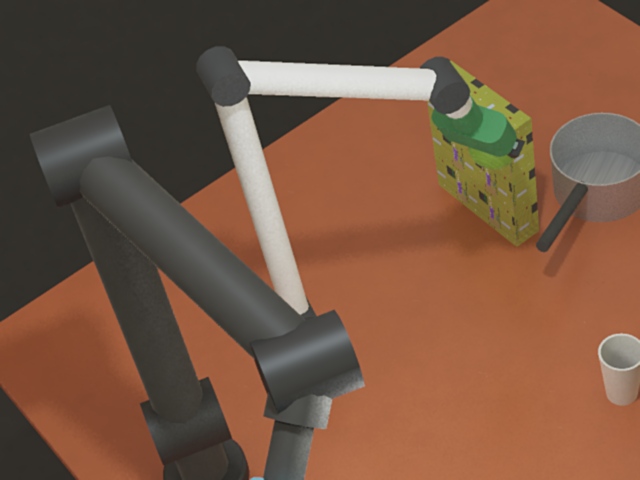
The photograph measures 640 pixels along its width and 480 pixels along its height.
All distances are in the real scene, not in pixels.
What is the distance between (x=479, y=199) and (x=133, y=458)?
2.380 ft

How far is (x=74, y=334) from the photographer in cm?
262.7

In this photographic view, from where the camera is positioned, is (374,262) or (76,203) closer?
(76,203)

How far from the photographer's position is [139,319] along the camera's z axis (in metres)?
2.094

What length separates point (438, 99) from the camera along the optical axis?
208.1cm

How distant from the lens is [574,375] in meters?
2.416

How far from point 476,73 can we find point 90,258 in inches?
53.71

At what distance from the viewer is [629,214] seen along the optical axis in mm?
2609

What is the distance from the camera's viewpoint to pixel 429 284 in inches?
101.57

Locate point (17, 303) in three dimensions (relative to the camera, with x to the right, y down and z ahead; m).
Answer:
(-0.751, 0.158, 3.817)

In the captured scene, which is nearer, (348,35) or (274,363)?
(274,363)

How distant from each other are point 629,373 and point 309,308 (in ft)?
1.631

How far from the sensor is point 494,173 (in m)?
2.514

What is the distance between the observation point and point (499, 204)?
2565 millimetres

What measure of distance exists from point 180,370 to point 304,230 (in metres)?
0.592

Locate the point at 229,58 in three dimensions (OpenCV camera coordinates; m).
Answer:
(-0.118, -0.237, 2.005)

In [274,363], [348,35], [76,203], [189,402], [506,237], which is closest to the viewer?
[274,363]
